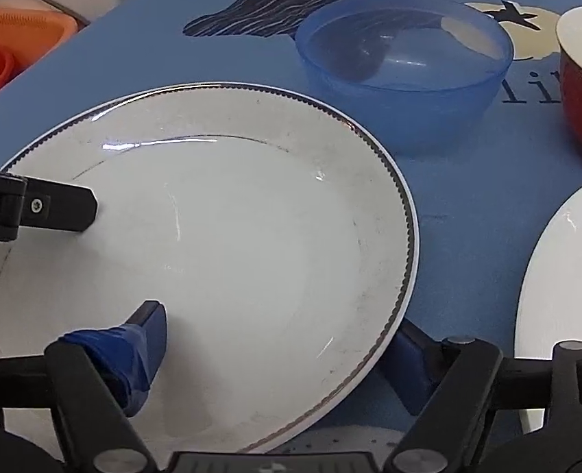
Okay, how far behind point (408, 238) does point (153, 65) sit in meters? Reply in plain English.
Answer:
Roughly 0.167 m.
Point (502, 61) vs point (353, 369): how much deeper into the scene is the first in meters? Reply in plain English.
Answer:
Point (502, 61) is farther by 0.089 m.
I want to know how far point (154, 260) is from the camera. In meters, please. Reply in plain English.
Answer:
0.169 m.
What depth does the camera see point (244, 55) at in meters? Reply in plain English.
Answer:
Roughly 0.305 m.
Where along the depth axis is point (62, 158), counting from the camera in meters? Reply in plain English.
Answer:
Point (62, 158) sits about 0.185 m away.
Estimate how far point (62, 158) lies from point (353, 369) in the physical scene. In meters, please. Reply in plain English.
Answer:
They're about 0.138 m apart.
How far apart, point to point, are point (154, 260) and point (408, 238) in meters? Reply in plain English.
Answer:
0.084 m or so.
